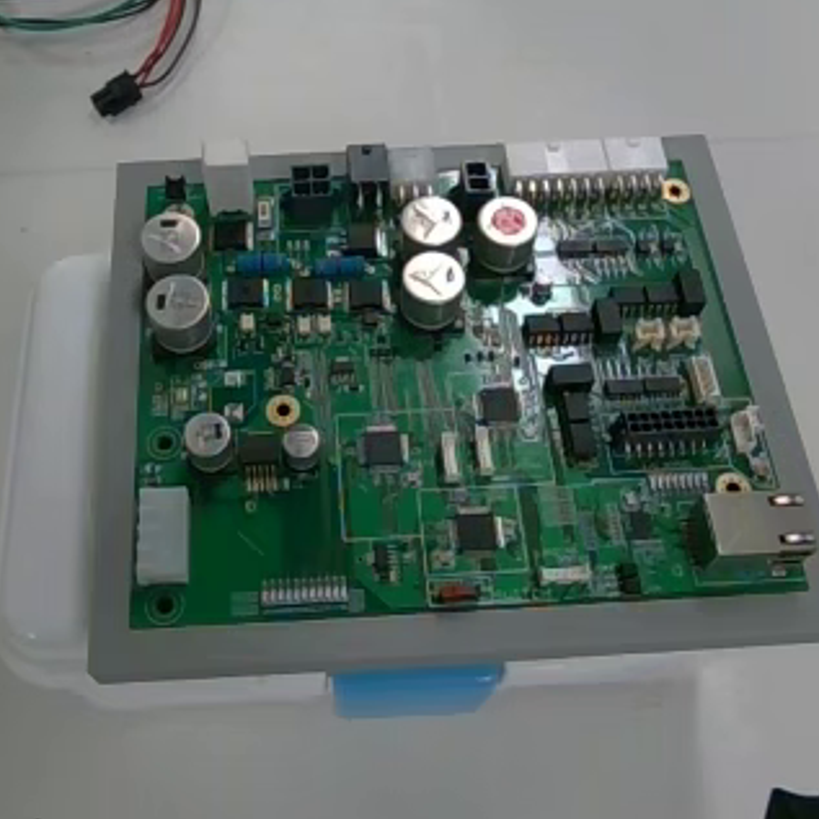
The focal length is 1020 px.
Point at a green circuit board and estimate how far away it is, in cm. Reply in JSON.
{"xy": [505, 445], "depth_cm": 27.4}
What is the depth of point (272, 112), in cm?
53.0
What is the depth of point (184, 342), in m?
0.283
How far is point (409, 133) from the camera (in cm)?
52.1
